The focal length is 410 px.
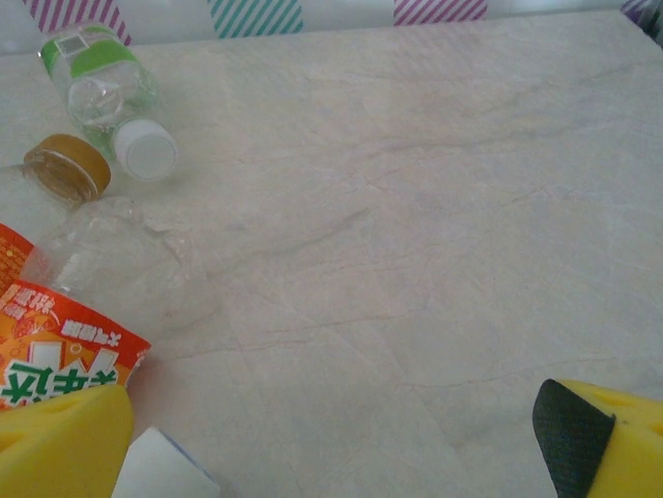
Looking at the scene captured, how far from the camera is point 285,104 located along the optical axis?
0.309 m

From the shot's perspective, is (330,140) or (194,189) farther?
(330,140)

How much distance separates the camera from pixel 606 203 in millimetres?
220

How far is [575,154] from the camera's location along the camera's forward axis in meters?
0.248

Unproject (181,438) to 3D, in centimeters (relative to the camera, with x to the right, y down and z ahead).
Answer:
(-5.7, 7.4, 15.9)

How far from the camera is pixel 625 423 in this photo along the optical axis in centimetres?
6.8

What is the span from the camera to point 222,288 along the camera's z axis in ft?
0.670

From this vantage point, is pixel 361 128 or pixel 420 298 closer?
pixel 420 298

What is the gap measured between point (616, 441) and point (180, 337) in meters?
0.168

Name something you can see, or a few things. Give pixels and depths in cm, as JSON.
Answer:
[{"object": "green-labelled bottle", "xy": [105, 87], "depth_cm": 24.1}]

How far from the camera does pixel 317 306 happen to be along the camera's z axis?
0.193 meters

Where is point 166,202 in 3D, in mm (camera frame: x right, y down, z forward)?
(-98, -29, 249)

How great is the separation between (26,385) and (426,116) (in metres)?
0.266

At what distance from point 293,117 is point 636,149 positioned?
222mm

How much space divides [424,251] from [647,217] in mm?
120

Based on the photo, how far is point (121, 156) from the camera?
227 mm

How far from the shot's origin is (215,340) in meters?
0.186

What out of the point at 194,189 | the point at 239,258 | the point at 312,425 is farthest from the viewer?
the point at 194,189
